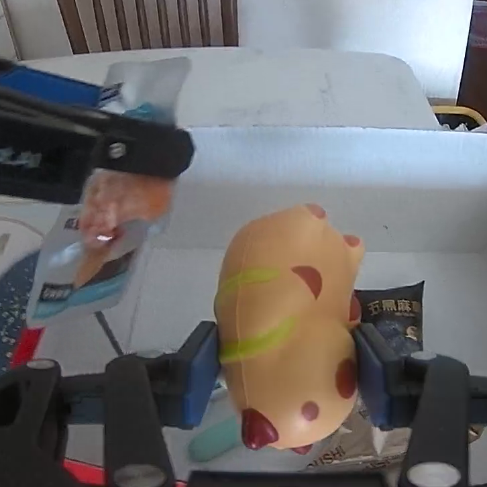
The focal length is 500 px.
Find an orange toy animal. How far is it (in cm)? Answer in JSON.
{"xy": [286, 308], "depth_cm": 13.0}
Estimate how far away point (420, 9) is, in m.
1.20
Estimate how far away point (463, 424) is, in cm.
6.9
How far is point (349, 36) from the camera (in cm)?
126.6
